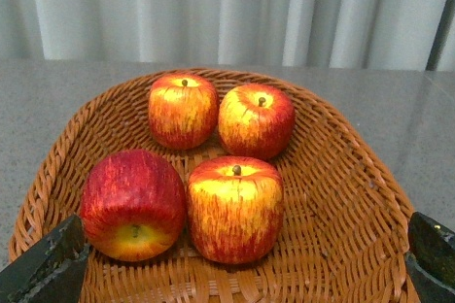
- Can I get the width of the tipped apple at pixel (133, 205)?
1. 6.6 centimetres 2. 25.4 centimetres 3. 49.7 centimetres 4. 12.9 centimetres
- 1.
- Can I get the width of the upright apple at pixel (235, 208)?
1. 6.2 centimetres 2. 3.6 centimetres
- 1.
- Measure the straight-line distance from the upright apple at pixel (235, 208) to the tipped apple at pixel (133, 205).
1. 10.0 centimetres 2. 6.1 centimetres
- 2.
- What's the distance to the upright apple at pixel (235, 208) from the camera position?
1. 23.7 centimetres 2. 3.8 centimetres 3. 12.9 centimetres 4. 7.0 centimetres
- 1.
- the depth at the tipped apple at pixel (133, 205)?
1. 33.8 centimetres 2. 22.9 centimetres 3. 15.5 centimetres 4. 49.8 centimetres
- 2.
